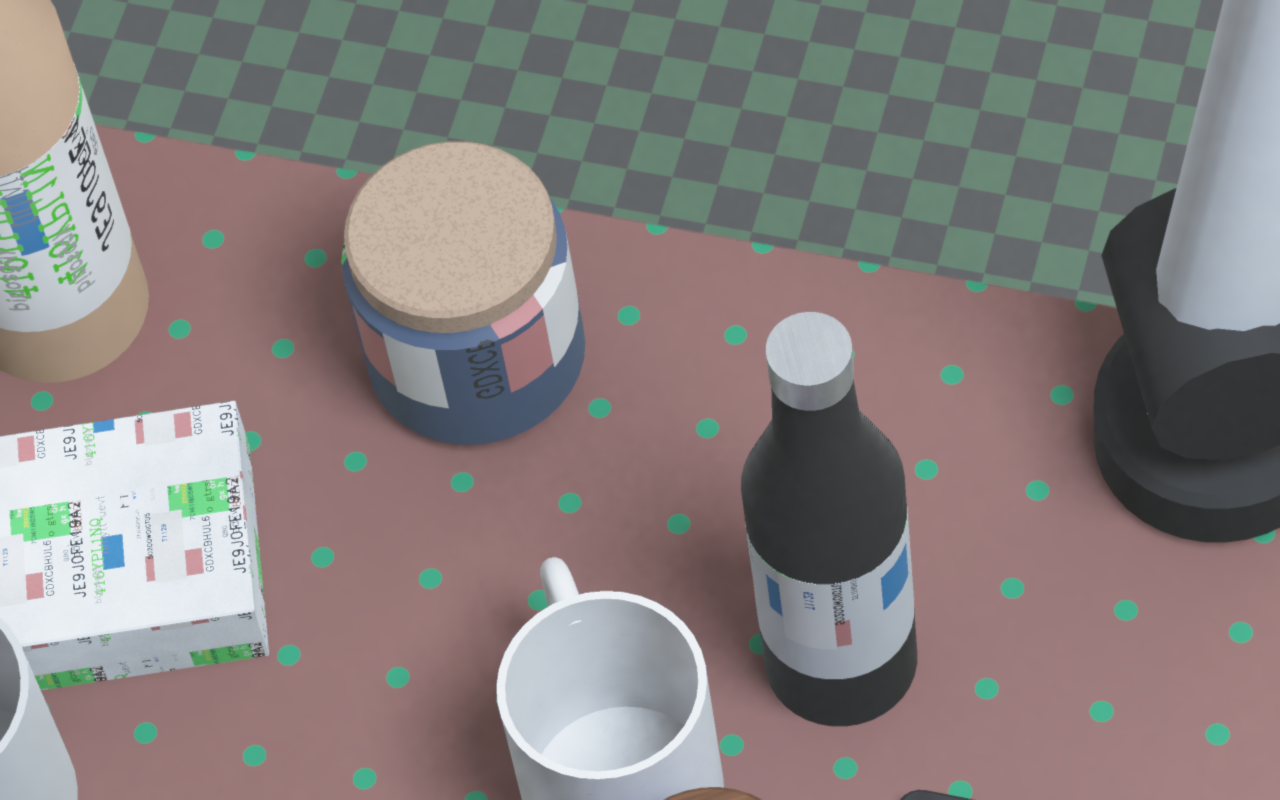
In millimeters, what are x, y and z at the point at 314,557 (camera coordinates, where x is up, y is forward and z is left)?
(-63, 1795, 131)

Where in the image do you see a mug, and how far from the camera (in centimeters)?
[606,699], 173.7 centimeters

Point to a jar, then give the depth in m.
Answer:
[463, 293], 1.736 m

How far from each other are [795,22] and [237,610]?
1.01m

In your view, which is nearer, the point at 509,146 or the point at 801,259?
the point at 801,259

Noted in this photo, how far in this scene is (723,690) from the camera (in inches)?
68.83

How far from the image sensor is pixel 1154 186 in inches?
101.77

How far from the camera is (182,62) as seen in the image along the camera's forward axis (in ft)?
8.83

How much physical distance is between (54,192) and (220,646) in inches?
7.46

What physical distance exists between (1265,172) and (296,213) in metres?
0.47

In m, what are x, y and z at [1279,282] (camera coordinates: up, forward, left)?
(0.043, 1.640, -0.234)

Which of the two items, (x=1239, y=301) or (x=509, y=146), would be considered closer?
(x=1239, y=301)

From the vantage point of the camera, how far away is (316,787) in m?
1.74

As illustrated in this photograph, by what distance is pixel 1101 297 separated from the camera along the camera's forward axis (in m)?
2.55

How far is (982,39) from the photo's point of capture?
2649 millimetres

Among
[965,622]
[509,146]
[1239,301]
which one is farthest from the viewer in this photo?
[509,146]

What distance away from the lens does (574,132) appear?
264.0cm

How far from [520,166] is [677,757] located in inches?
10.33

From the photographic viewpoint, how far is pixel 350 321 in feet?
6.08
